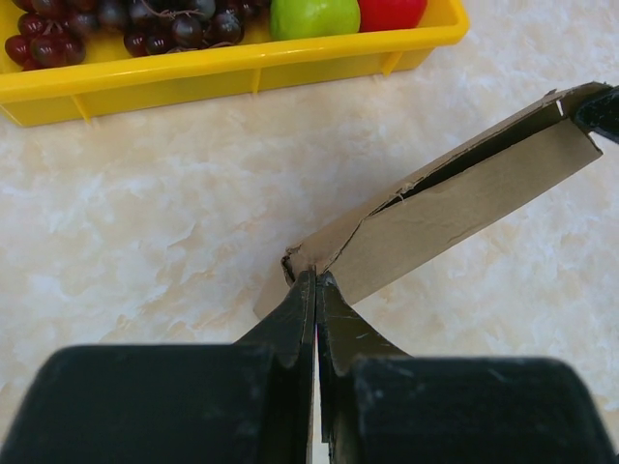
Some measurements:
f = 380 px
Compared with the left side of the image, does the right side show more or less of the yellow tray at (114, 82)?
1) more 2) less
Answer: 2
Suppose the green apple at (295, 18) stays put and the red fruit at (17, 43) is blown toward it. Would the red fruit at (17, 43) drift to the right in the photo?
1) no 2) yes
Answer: 2
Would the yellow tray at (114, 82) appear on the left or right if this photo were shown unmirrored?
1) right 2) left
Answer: 2
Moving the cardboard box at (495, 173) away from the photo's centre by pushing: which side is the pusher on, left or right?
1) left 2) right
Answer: 1
